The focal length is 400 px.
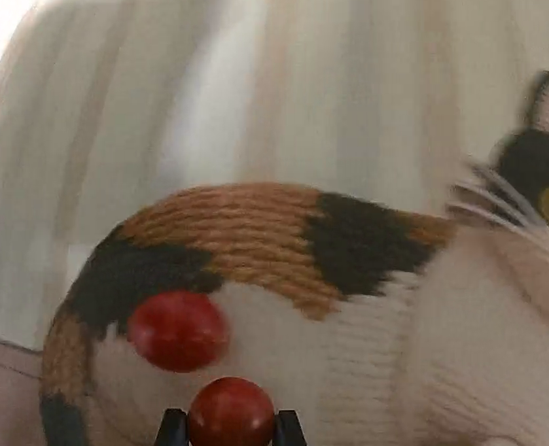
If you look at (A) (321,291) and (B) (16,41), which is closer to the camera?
(A) (321,291)

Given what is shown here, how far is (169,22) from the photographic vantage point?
171 millimetres

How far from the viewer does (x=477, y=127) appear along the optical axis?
5.40 inches

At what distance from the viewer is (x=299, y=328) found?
5.07 inches

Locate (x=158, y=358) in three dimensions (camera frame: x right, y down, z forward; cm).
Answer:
(-3.4, 3.9, 11.1)

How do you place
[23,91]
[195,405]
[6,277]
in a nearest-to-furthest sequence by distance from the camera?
[195,405] < [6,277] < [23,91]

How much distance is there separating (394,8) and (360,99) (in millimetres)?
54

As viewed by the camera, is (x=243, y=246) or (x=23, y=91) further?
(x=23, y=91)

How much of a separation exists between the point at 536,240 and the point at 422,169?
0.05 metres

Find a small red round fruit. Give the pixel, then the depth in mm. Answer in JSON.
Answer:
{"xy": [231, 418], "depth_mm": 97}

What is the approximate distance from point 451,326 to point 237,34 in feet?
0.46

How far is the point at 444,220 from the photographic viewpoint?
13.1cm

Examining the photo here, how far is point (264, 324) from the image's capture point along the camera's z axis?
131mm

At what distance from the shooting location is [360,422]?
0.12m

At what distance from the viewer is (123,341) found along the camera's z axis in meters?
0.14

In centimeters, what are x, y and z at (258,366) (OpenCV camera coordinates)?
(-0.5, 4.7, 12.8)

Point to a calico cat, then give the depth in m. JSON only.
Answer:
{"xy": [362, 293], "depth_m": 0.129}

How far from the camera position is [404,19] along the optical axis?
0.15m

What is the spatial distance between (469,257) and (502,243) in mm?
15
